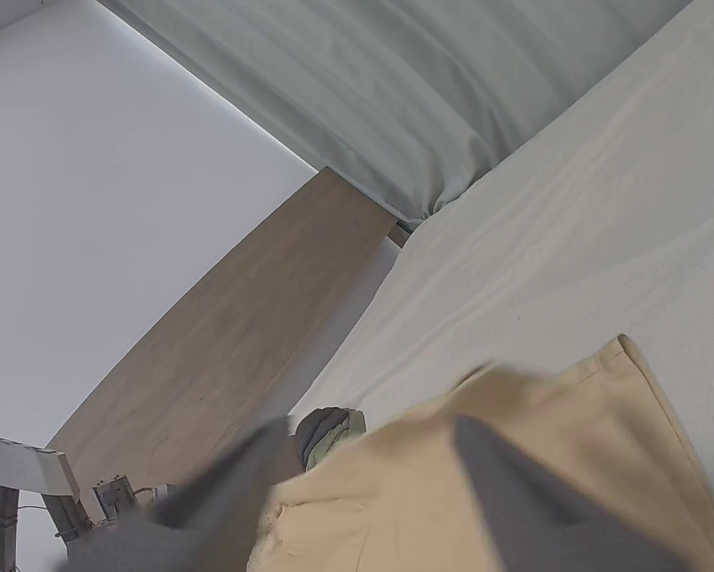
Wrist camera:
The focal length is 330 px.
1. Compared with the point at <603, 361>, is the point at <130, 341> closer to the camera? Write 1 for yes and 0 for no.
0
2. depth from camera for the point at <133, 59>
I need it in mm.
approx. 1234 mm
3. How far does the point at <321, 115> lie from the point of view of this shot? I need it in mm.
approx. 1194 mm
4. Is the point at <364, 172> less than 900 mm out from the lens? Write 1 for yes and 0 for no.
0
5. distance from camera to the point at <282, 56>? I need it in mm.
approx. 1066 mm
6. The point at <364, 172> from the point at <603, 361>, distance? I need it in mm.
approx. 1227 mm
